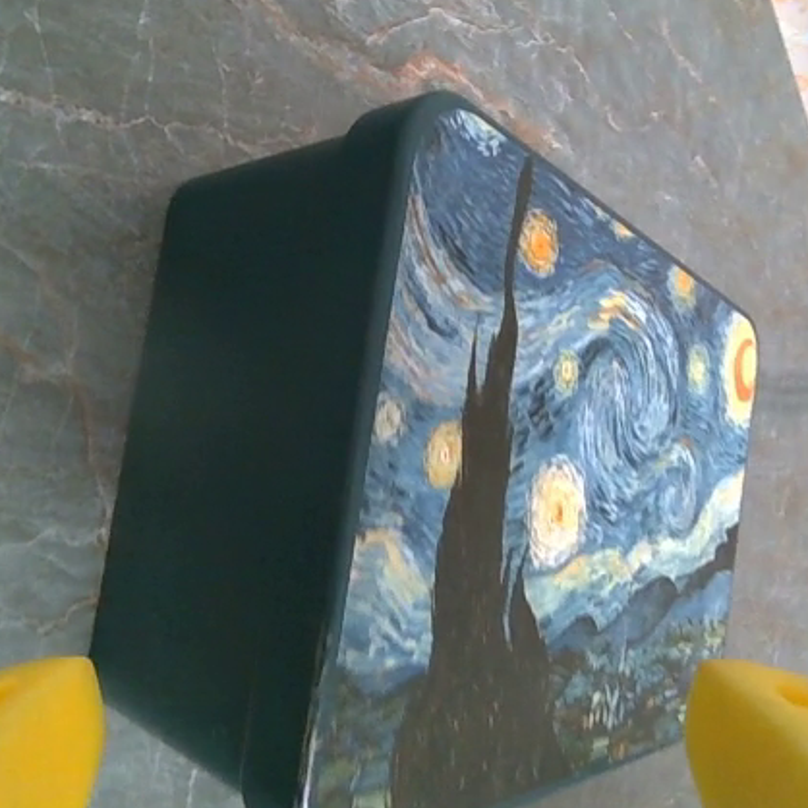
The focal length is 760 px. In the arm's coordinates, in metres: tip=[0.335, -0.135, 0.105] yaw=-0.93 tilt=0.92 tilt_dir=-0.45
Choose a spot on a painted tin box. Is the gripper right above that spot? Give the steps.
Painted tin box: at (416, 590)
Going straight down, the gripper lands at: (48, 563)
Gap right in the image ≈ 0.028 m
Gap up in the image ≈ 0.003 m
Image right, in the arm's axes = (cos(yaw), sin(yaw)) = (cos(-0.93), sin(-0.93)) = (0.598, -0.802)
Image up, in the arm's axes = (-sin(yaw), cos(yaw)) = (0.802, 0.598)
Move = gap right * image right + gap up * image up = 0.028 * (0.598, -0.802) + 0.003 * (0.802, 0.598) = (0.019, -0.021) m
New position = tip + move = (0.335, -0.135) + (0.019, -0.021) = (0.354, -0.156) m
Length of the move = sqrt(0.019^2 + (-0.021)^2) = 0.028 m
Lined up (within 0.02 m)? 0.028 >= 0.02, so no
